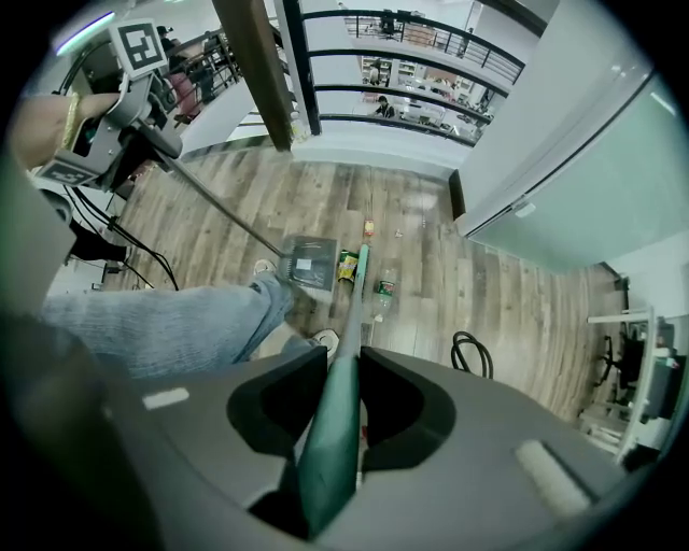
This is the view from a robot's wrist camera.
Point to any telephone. I can't tell, because I don't see any telephone.
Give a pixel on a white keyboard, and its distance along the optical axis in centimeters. I don't see any white keyboard in this image.
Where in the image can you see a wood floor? [431, 268]
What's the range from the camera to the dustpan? 81.7 cm
